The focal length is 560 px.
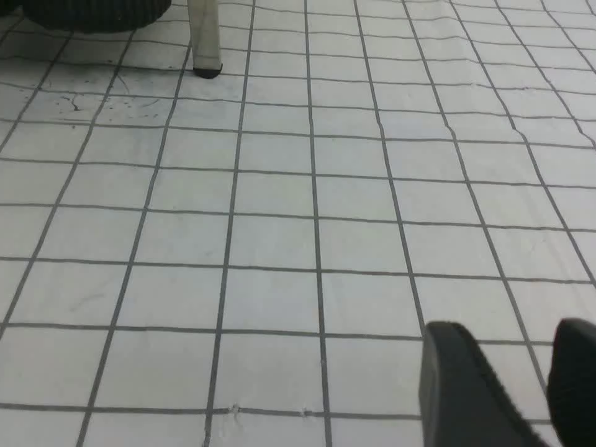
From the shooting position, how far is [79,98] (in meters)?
0.379

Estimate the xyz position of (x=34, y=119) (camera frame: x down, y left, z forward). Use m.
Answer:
(-0.067, 0.170, 0.357)

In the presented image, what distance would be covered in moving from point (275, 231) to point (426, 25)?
307mm

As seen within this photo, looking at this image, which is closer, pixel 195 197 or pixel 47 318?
pixel 47 318

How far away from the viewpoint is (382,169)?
34.7cm

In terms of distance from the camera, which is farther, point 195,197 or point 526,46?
point 526,46

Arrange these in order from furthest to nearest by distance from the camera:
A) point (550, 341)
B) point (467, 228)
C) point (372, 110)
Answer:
point (372, 110) > point (467, 228) > point (550, 341)

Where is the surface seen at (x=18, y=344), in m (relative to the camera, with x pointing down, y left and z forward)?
(0.051, 0.118, 0.234)

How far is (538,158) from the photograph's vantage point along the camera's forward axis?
36.8 centimetres

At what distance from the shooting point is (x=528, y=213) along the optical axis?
325 millimetres

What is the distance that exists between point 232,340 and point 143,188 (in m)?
0.115

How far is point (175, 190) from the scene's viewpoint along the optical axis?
316mm

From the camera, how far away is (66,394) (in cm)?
22.0

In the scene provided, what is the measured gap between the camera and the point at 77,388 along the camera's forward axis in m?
0.222

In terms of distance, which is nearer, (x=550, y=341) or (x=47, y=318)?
(x=550, y=341)

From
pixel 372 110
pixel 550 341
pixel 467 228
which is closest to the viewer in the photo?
pixel 550 341

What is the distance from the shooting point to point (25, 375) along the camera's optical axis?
0.224 m

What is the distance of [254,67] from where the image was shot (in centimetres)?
42.9

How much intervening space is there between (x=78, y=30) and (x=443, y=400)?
1.171 ft

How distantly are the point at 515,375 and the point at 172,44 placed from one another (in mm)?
347

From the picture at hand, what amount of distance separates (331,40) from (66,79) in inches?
8.43

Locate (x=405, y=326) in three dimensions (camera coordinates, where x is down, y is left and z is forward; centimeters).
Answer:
(4.7, -4.9, 25.9)

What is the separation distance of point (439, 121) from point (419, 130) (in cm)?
2.1
